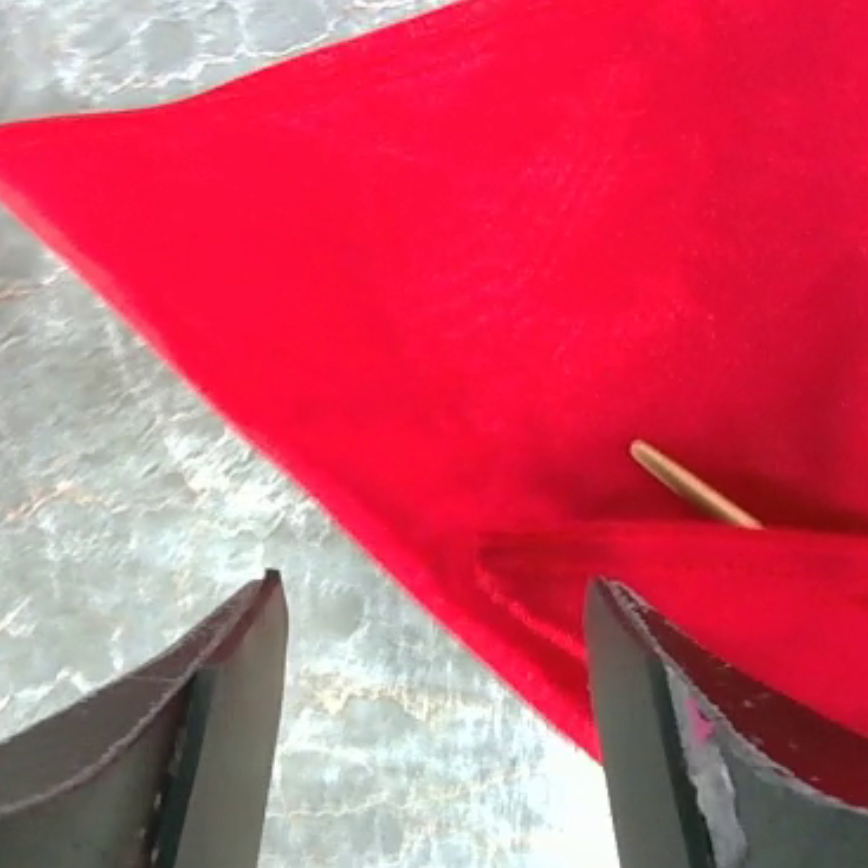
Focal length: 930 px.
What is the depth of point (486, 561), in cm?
20.4
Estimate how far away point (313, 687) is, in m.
0.233
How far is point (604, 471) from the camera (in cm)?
19.6
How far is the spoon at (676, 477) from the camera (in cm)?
18.7
